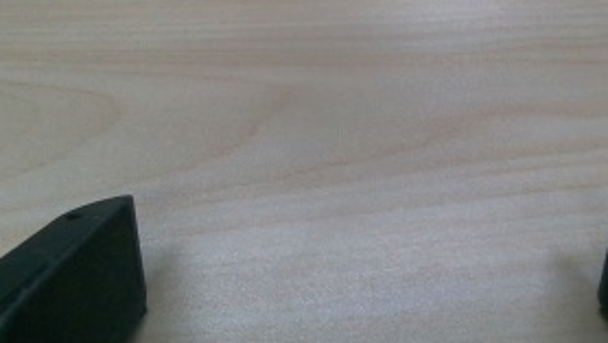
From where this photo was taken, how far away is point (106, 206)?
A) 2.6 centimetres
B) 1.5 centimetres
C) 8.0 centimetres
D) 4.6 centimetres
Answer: C
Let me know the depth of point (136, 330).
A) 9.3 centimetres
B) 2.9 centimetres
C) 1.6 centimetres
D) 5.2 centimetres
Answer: A
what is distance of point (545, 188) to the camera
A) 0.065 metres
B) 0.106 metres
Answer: B
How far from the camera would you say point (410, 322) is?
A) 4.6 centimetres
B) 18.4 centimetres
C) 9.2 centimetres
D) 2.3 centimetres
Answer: C
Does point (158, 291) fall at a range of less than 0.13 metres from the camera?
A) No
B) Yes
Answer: B
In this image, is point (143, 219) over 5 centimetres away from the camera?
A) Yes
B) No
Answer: A
